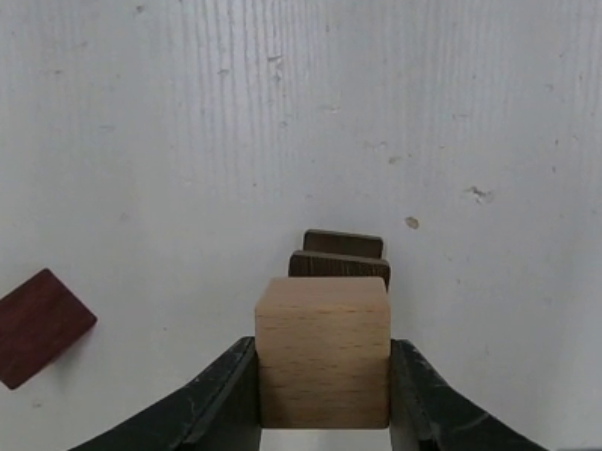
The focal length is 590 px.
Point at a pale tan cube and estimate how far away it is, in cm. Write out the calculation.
Pixel: (323, 352)
Edges: (322, 278), (322, 429)
Apparent span = 429 - 278 = 151 px
True span ≈ 3.7 cm
Depth = focal length × true span / apparent span = 590 × 3.7 / 151 = 14.5 cm
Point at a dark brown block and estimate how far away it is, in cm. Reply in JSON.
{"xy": [343, 263], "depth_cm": 18.7}
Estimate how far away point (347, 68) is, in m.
0.21
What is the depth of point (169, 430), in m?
0.09
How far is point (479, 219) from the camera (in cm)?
22.6
